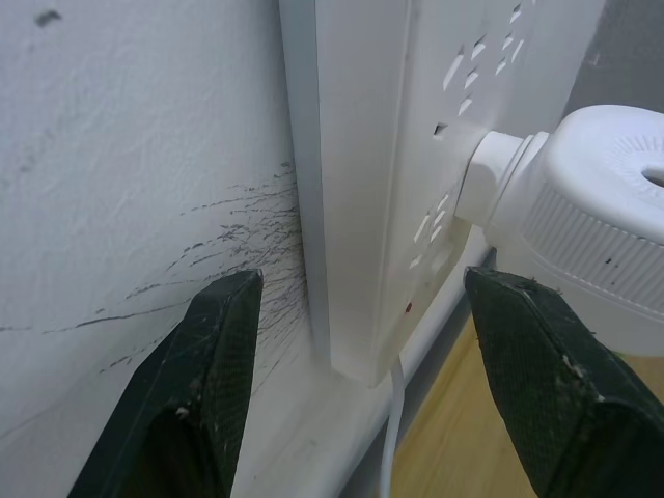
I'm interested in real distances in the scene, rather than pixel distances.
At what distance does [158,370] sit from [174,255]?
0.031 meters

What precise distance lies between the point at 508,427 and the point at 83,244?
8.6 cm

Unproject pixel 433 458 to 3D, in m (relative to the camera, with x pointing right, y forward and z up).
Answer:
(0.072, 0.289, -0.151)

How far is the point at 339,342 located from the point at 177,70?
9.8 centimetres

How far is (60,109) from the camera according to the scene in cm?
6.2

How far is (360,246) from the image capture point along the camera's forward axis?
0.351 ft

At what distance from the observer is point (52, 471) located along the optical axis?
0.269 feet

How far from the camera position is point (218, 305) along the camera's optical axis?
7.3cm

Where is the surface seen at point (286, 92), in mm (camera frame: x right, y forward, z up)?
(-10, 93, 35)

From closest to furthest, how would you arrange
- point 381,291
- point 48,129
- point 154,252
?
1. point 48,129
2. point 154,252
3. point 381,291

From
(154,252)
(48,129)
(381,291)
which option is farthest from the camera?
(381,291)

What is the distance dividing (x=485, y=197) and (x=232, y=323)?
0.305 feet

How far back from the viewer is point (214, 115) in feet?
0.268

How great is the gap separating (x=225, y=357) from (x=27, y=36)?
5.5cm

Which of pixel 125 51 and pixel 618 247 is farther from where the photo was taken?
pixel 618 247

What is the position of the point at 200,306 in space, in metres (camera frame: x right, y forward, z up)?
(-0.024, 0.073, -0.011)

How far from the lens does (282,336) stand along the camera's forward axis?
0.446 ft

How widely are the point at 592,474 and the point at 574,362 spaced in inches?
0.64

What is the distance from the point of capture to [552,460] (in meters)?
0.064

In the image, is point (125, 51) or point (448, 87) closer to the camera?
point (125, 51)

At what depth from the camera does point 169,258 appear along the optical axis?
8.7 centimetres

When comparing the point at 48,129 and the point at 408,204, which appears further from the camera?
the point at 408,204

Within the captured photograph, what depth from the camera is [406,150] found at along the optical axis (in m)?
0.085
